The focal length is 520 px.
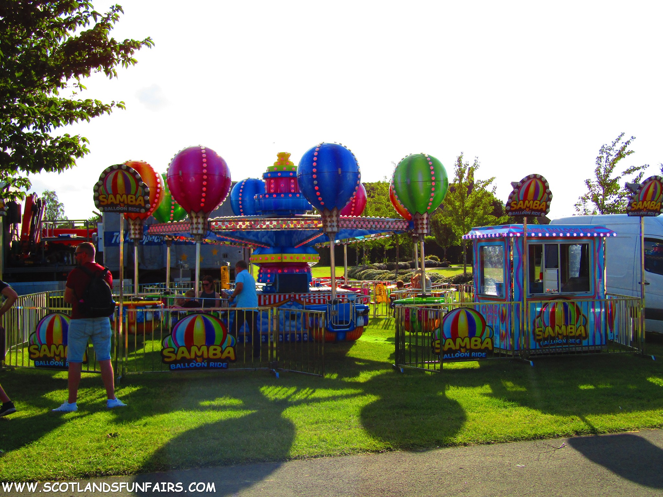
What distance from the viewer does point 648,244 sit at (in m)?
11.5

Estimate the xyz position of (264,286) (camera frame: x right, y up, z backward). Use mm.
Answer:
(-1690, -949, -13188)

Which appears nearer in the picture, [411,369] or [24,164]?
[411,369]

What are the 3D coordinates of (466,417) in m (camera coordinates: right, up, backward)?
(1.56, -1.95, -6.05)

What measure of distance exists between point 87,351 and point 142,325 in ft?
17.1

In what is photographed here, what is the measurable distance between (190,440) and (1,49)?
27.6 feet

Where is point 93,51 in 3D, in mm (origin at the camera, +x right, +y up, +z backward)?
(-4927, 4089, -10859)

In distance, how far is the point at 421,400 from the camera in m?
6.74

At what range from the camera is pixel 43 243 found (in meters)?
19.3

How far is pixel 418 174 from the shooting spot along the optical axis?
440 inches

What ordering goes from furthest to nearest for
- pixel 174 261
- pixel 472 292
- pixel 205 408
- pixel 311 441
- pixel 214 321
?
pixel 174 261, pixel 472 292, pixel 214 321, pixel 205 408, pixel 311 441

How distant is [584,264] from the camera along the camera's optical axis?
31.7 ft

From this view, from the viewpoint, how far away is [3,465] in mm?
4621

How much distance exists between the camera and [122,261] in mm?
8148

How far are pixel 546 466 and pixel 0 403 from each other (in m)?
6.18

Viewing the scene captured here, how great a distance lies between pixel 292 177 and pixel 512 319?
20.4ft

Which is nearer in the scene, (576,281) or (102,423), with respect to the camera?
(102,423)

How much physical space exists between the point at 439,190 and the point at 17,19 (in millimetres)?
8794

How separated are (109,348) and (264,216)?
18.7 feet

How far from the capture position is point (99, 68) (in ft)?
36.2

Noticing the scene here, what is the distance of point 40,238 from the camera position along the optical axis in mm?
20562

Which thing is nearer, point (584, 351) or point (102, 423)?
point (102, 423)

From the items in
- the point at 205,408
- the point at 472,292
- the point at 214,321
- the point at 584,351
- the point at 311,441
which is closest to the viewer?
the point at 311,441
